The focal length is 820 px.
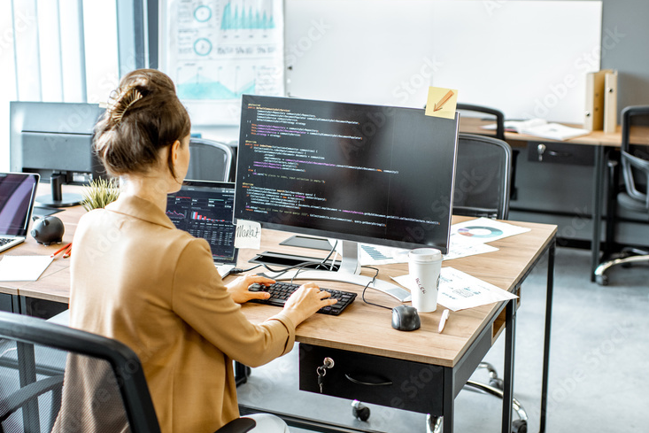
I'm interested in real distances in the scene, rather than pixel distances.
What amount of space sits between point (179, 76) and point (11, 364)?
386 centimetres

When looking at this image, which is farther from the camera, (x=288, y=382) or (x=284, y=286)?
(x=288, y=382)

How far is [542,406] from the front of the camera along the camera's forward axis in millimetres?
2800

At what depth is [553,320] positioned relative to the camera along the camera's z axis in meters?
3.89

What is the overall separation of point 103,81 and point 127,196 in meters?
3.49

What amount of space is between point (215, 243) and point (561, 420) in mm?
1479

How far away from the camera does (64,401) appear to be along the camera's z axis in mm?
1404

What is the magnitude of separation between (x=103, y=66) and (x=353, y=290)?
3209 mm

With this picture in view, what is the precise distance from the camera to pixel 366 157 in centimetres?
216

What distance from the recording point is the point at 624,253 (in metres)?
4.69

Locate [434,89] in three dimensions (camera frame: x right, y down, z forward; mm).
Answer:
(271, -312, 2043)

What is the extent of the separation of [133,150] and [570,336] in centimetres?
267

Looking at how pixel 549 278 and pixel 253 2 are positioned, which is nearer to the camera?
pixel 549 278

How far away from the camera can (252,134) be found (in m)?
2.29

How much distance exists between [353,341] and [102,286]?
59cm

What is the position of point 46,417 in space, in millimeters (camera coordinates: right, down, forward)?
(-491, 355, 1444)

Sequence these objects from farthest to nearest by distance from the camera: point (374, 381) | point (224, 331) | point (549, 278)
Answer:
point (549, 278) → point (374, 381) → point (224, 331)

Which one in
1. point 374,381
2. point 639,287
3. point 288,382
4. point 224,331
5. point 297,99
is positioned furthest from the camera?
point 639,287

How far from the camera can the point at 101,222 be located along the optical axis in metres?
1.57

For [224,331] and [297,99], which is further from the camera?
[297,99]

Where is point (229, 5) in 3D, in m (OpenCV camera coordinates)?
(-0.57, -1.26, 4.97)

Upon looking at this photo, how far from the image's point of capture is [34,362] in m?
1.38

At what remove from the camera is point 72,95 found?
184 inches
